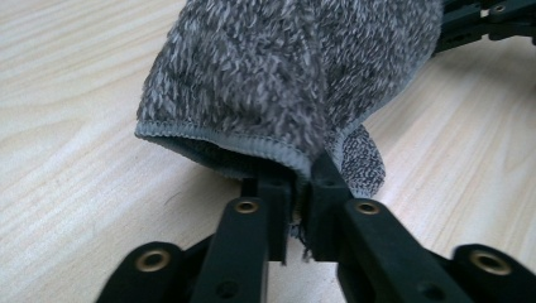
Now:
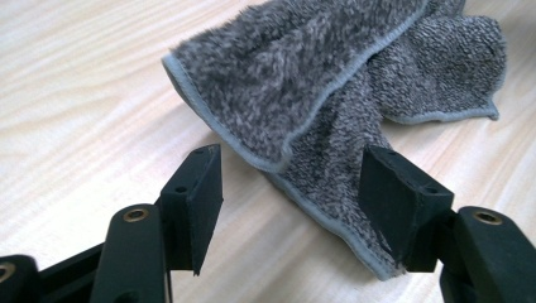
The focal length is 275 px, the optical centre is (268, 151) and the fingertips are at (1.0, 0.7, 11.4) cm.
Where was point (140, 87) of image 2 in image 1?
[110, 107]
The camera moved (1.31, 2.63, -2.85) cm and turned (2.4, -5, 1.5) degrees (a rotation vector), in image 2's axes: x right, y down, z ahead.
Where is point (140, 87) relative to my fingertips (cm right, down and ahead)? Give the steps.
Match in image 1: (110, 107)
Lens distortion: small
With the camera's turn undone = (110, 107) rotated by (-2.4, 5, -1.5) degrees = (140, 124)
Parallax in y = 124 - 87 = 37 px
Pixels from centre = 124 - 151 = -27 px
Depth = (focal length * move down - pixels from centre * move ahead) / parallax = (275 * 2.63 - (-27) * (-2.85)) / 37 = (723.25 - 76.95) / 37 = 646.3 / 37 = 17.5 cm
Right of the camera = (x - centre x) * depth / focal length = (140 - 268) * 17.5 / 275 = -8.1 cm
Down from the camera = (y - centre y) * depth / focal length = (87 - 151) * 17.5 / 275 = -4.1 cm
Offset = (right, down, depth) - fingertips = (-8.1, -4.1, 17.5) - (1.0, 0.7, 11.4) = (-9.1, -4.8, 6.1) cm
Would the fingertips close on that exact spot? no
